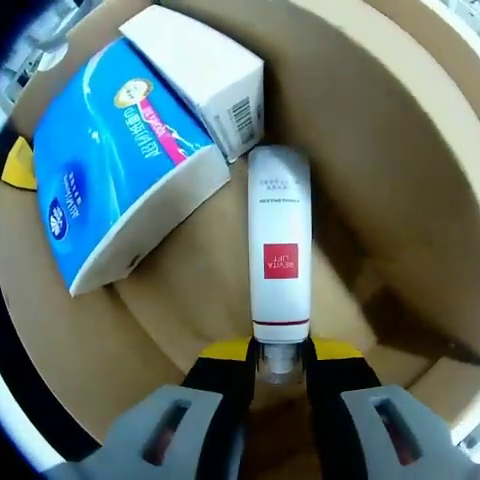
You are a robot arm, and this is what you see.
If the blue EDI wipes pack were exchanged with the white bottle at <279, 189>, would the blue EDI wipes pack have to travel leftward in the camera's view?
no

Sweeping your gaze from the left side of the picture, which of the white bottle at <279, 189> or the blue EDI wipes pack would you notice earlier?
the blue EDI wipes pack

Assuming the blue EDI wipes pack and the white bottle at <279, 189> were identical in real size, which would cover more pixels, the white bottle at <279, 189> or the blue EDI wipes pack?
the blue EDI wipes pack

